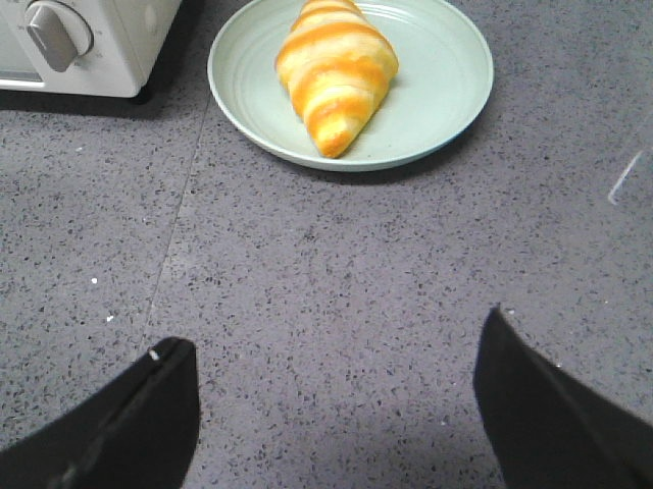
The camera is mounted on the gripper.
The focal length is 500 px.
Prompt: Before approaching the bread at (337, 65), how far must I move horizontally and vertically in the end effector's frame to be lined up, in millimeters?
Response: 4 mm right, then 58 mm up

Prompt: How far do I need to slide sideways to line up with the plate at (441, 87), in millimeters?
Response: 80 mm right

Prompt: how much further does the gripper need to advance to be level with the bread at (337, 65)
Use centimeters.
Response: about 24.1 cm

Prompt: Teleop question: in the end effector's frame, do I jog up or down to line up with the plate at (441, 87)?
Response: up

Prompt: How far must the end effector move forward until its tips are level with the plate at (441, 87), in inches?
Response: about 11.0 in

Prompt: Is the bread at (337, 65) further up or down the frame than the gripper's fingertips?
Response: up

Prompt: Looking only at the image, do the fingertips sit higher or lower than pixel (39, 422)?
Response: higher

